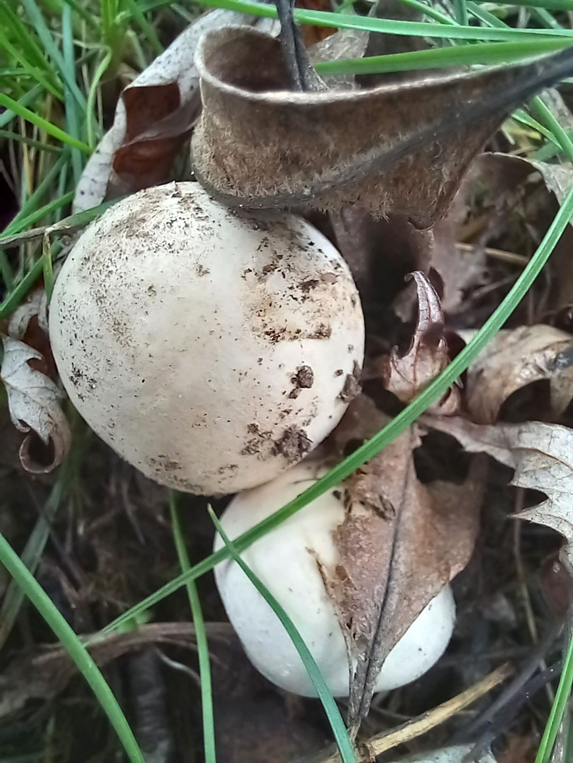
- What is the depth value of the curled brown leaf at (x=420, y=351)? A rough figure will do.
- Somewhere near 178 mm.
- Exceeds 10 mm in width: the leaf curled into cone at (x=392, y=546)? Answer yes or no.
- Yes.
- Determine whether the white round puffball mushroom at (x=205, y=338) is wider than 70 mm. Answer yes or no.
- No.
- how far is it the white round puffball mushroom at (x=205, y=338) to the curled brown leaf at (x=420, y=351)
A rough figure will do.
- Around 40 mm.
